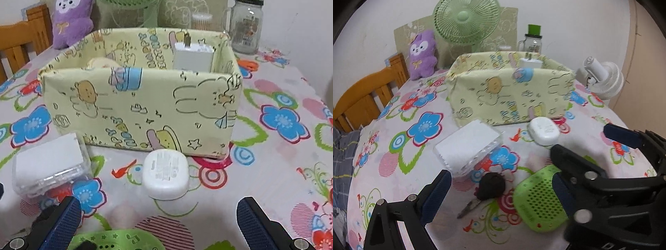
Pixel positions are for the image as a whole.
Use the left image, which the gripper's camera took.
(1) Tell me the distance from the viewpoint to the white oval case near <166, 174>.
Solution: approximately 7.5 inches
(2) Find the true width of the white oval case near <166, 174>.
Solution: approximately 1.7 inches
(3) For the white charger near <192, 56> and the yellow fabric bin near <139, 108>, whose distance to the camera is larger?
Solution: the white charger
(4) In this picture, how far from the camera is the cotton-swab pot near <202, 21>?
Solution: approximately 18.7 inches
